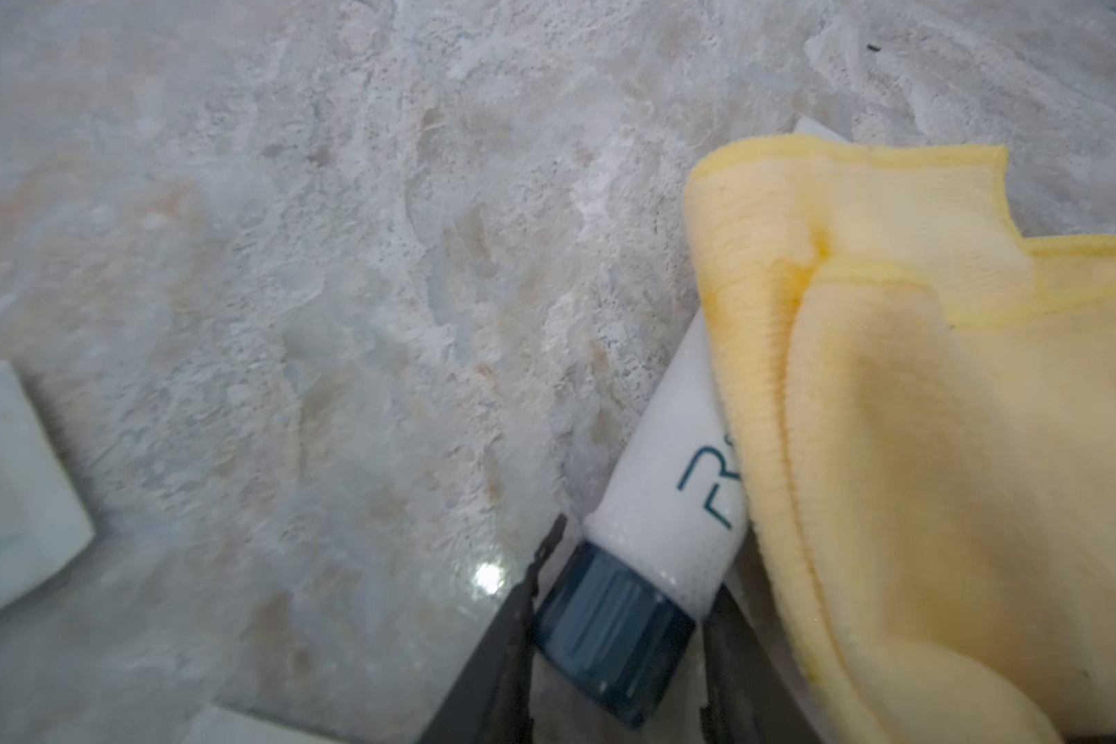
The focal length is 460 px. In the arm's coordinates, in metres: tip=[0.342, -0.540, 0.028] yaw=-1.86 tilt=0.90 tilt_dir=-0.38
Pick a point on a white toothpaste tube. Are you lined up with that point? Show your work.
White toothpaste tube: at (636, 587)
Where the gripper would land if lowered vertically: (623, 593)
Offset right in the picture ≈ 0.001 m
Offset up in the picture ≈ 0.001 m
Picture right, in the arm's axes = (cos(yaw), sin(yaw)) = (cos(-1.86), sin(-1.86)) = (-0.285, -0.958)
Picture up, in the arm's axes = (-sin(yaw), cos(yaw)) = (0.958, -0.285)
Move = offset right × picture right + offset up × picture up = 0.001 × (-0.285, -0.958) + 0.001 × (0.958, -0.285) = (0.001, -0.001) m
Target = tip + move = (0.342, -0.540) + (0.001, -0.001) = (0.343, -0.541) m
Distance to move = √(0.001² + (-0.001)²) = 0.001 m
Lined up (within 0.02 m)? 0.001 < 0.02, so yes
